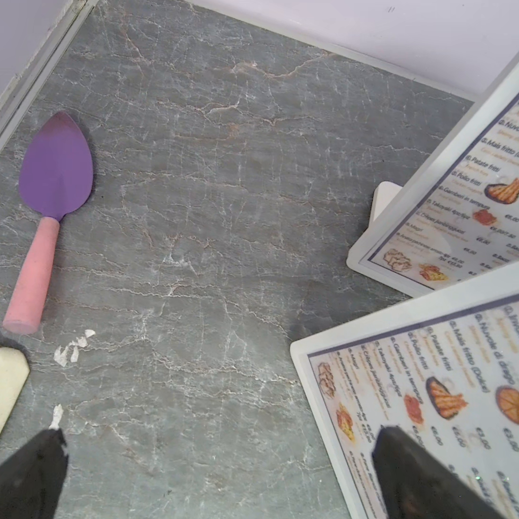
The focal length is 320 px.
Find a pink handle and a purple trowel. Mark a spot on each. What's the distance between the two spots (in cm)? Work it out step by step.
Pink handle: at (30, 292), depth ~ 26.3 cm
Purple trowel: at (55, 175), depth ~ 32.2 cm
Offset across the image ~ 10.6 cm
Depth offset = 32.2 - 26.3 = 5.9 cm
Distance = sqrt(offset across the image**2 + depth offset**2) = sqrt(10.6**2 + 5.9**2) = 12.1 cm
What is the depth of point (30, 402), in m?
0.269
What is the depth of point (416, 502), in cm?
7.7
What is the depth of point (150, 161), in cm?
34.6
